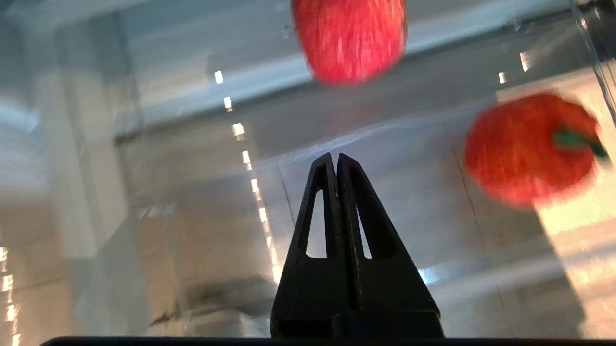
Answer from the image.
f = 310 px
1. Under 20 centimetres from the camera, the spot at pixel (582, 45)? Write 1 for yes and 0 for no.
0
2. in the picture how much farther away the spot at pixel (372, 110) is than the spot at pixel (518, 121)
~13.1 centimetres
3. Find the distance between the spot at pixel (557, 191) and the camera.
~18.3 centimetres
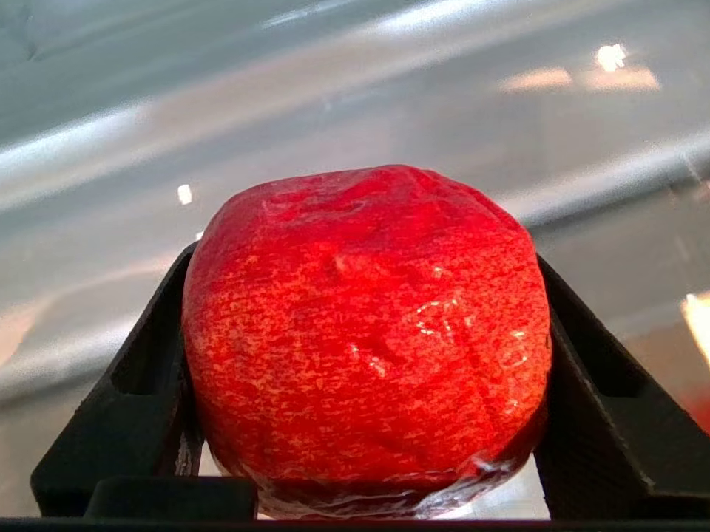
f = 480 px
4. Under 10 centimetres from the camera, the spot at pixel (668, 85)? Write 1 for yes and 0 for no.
0
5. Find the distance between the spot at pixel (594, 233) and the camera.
~25.9 centimetres
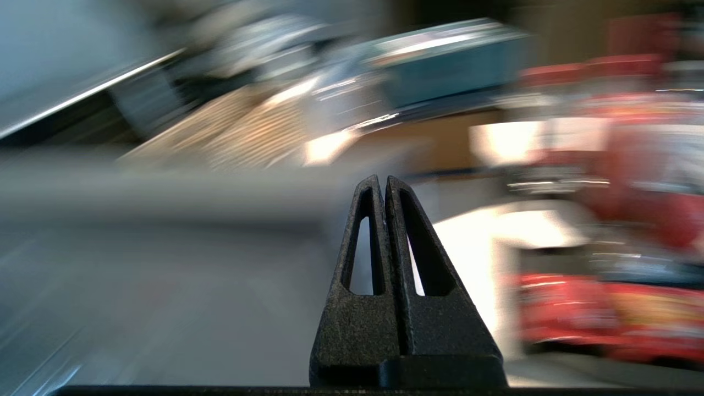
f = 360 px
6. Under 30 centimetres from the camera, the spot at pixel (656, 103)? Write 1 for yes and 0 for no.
0
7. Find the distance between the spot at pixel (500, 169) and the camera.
~70.2 centimetres
